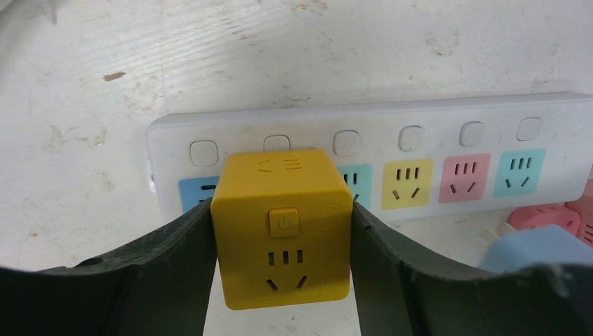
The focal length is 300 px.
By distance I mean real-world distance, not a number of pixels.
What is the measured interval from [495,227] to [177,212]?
262mm

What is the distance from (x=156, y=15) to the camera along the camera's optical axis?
0.556 ft

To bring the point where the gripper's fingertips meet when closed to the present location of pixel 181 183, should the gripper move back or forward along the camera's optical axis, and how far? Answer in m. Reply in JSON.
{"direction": "forward", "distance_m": 0.028}

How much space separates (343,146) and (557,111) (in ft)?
0.483

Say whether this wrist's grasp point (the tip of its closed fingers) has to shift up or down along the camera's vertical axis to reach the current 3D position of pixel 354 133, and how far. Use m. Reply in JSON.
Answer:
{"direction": "up", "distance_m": 0.040}

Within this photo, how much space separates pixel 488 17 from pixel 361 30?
0.087 m

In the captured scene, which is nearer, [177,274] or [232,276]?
[177,274]

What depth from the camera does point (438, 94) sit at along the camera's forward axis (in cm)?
21.2

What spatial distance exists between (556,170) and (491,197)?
50 mm

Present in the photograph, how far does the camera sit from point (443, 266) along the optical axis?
2.80 inches

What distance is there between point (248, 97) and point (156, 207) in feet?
0.328

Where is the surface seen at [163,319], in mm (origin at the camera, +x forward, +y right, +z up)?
(85, -37, -42)

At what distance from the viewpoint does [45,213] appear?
7.87 inches

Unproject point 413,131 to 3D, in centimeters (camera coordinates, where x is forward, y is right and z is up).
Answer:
(18.5, 7.3, 2.4)

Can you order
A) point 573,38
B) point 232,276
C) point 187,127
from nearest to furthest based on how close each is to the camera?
1. point 232,276
2. point 187,127
3. point 573,38

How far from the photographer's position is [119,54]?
0.174 metres

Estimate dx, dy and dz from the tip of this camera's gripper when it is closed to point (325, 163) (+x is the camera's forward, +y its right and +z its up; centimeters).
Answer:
(0.6, 2.1, 2.1)

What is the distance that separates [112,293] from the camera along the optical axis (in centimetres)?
6.2

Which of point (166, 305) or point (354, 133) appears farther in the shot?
point (354, 133)

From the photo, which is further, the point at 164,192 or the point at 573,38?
the point at 573,38

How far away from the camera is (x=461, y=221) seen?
0.839ft

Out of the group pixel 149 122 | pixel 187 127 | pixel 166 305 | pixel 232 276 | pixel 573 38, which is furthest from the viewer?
pixel 573 38

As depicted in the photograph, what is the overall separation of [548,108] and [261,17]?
0.633 ft

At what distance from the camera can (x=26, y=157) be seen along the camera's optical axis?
18.6 centimetres

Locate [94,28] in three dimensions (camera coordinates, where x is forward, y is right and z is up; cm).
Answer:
(16.7, -11.2, 8.0)

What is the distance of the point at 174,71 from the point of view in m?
0.181

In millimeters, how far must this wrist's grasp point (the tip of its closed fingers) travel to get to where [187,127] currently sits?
71
